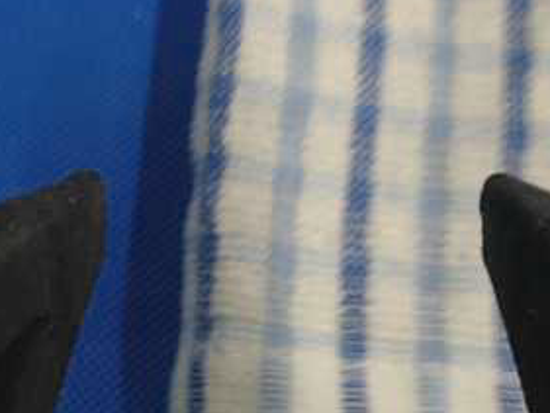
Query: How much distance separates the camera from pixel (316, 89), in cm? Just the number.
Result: 21.8
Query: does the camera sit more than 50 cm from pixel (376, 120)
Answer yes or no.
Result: no
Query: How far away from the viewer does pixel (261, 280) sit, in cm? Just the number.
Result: 21.0
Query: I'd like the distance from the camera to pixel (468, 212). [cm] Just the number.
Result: 22.2
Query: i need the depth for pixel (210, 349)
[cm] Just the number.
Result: 20.7
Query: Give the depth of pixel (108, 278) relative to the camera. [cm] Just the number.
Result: 21.7
